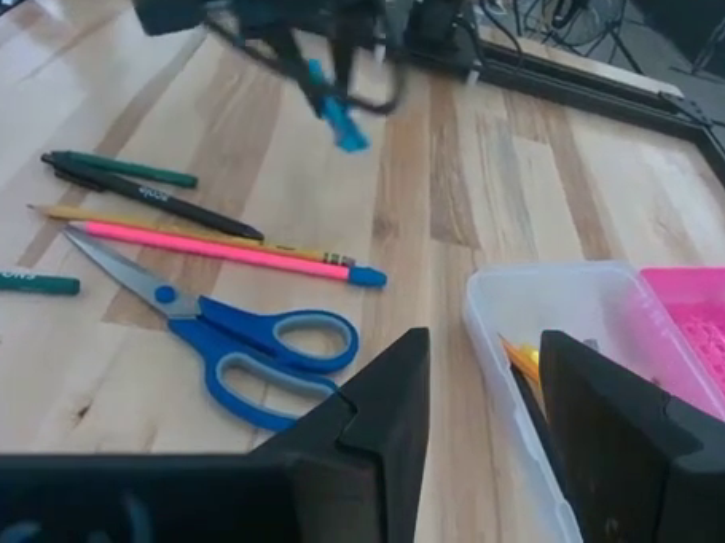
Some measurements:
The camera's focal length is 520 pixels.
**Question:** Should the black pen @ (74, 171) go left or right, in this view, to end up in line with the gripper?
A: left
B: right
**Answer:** B

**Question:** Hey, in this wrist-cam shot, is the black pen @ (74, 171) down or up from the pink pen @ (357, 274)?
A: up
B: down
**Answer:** A

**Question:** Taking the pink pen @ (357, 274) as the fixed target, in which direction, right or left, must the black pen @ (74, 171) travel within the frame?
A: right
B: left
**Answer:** A

